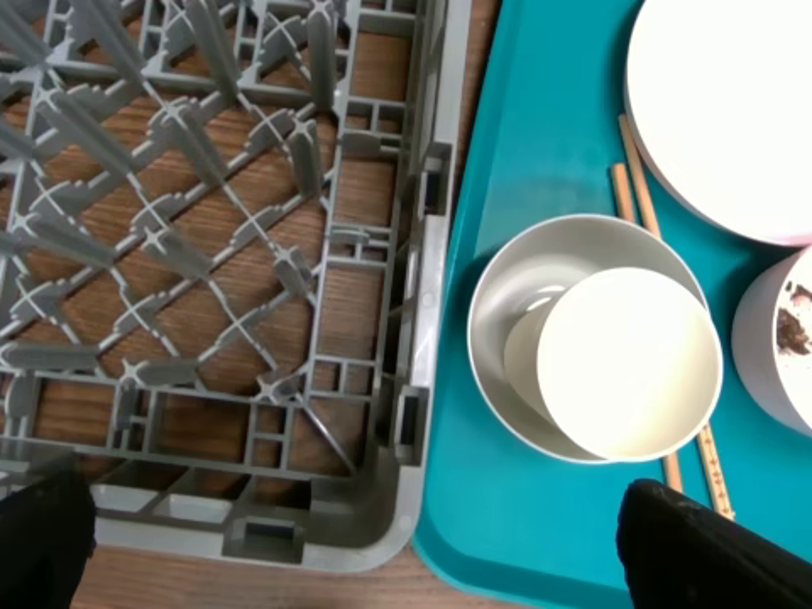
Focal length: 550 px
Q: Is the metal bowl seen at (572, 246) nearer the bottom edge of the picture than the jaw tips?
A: no
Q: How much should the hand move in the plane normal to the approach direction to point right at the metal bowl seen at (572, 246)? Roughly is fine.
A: 0.11 metres to the right / 0.03 metres down
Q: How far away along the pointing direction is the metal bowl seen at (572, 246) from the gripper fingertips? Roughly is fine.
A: 0.21 metres
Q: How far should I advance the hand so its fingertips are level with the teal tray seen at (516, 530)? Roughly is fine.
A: 0.14 metres
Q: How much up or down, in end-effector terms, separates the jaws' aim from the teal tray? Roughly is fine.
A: 0.17 metres down
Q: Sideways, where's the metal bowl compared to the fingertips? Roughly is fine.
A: 0.11 metres to the right
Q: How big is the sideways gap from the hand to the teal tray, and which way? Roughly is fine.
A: 0.09 metres to the right
